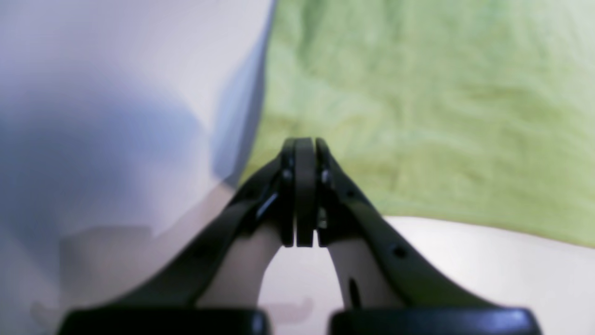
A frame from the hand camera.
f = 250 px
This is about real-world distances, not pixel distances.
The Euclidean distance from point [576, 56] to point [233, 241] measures 0.33m.
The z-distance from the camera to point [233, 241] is 0.07m.
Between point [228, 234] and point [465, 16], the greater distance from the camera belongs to point [465, 16].
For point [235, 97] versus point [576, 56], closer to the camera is point [235, 97].
